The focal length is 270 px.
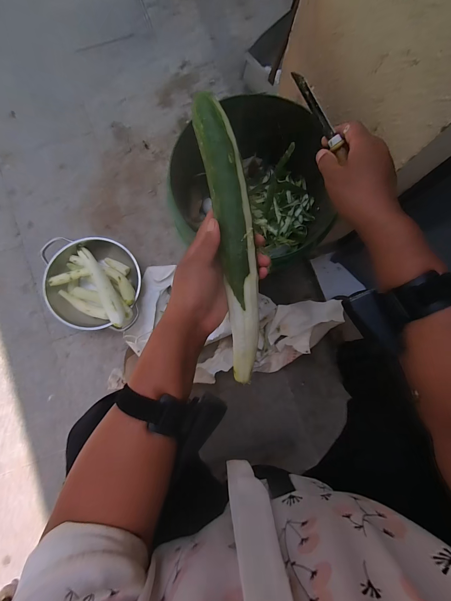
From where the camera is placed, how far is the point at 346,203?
293mm

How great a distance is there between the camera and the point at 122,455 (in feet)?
0.816

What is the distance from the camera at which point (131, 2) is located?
2.808 ft

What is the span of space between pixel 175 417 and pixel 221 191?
0.243m

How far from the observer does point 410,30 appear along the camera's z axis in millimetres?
315

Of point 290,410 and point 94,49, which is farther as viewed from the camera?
point 94,49

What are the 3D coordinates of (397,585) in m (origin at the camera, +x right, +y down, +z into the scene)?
(0.115, 0.192, 0.180)

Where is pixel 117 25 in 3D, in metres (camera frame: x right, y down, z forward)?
(-0.344, -0.875, 0.850)

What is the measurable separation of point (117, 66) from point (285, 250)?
83.4cm

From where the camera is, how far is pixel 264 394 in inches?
29.19

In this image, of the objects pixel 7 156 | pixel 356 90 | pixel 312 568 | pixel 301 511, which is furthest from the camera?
pixel 7 156

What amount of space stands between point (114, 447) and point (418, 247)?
0.351 m

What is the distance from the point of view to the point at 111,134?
0.804m

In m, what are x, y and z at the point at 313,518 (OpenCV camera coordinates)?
(0.082, 0.203, 0.249)

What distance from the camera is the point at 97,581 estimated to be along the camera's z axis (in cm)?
19.6

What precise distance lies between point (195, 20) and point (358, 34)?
2.427 feet

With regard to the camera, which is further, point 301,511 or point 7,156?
point 7,156

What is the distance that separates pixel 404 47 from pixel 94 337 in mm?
825

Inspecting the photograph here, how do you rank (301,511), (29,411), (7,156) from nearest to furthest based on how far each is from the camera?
(301,511)
(29,411)
(7,156)

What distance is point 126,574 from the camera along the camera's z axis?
0.685ft

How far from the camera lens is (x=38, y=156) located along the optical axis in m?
0.785

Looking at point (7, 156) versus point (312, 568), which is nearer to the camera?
point (312, 568)

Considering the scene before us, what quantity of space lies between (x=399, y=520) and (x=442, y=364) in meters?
0.144
